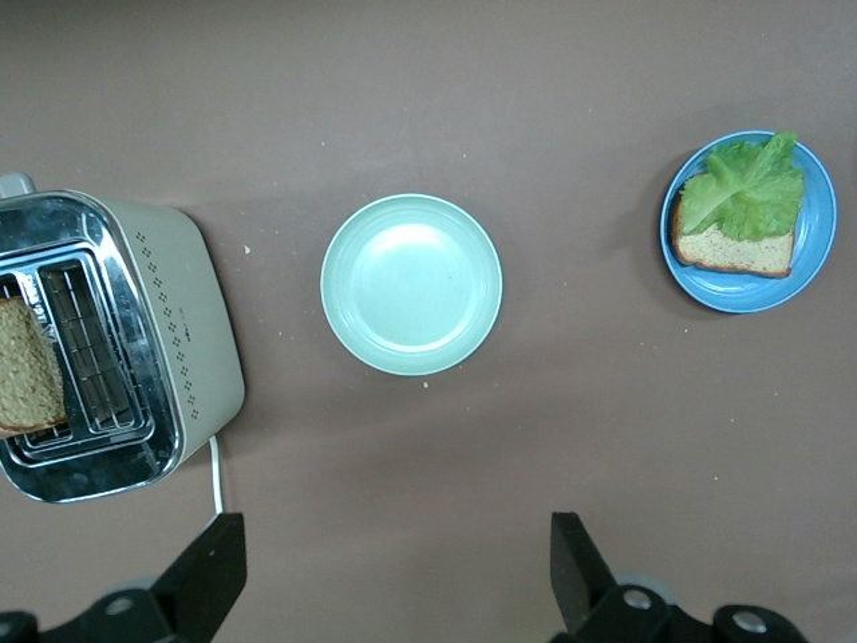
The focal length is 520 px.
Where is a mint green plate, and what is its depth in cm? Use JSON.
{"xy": [411, 277], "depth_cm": 58.2}
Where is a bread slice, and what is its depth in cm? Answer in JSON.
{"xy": [31, 381], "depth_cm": 40.9}
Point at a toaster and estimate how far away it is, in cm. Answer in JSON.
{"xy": [114, 275], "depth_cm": 40.4}
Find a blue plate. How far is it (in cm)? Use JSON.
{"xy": [725, 291], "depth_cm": 58.9}
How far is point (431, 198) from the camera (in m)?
0.55
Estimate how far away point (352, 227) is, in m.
0.56
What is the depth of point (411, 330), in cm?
59.0
